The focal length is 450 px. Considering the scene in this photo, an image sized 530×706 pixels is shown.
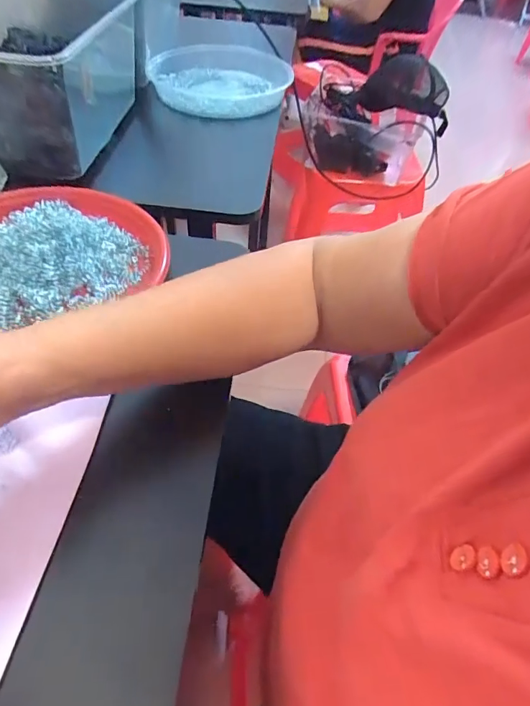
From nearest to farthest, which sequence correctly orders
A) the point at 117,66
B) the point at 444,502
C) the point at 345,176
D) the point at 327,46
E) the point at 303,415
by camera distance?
the point at 444,502, the point at 117,66, the point at 303,415, the point at 345,176, the point at 327,46

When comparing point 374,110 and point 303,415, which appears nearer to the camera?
point 303,415

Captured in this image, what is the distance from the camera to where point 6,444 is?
314 mm

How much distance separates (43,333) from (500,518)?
0.249 m

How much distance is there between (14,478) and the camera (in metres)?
0.304

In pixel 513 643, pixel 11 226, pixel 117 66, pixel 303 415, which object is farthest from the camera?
pixel 303 415

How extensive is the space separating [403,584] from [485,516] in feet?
0.160

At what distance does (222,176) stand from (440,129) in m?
0.602

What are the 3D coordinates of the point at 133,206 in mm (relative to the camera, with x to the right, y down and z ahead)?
(-139, -154, 472)

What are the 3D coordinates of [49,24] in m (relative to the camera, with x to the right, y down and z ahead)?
(-0.326, -0.497, 0.679)

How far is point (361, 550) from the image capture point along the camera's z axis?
239mm

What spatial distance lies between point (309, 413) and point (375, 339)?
0.473m

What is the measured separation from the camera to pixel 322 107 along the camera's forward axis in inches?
45.42

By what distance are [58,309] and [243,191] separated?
0.676 m

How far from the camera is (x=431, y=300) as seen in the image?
0.884 feet

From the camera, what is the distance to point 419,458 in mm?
236

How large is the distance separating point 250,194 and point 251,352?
75.6 cm

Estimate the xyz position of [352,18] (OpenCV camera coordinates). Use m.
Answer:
(0.427, -1.640, 2.197)

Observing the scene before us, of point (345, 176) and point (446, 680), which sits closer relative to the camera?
point (446, 680)

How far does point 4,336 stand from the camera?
24.5cm

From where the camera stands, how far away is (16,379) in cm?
24.0

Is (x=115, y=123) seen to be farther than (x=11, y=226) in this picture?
Yes

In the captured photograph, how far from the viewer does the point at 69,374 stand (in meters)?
0.258
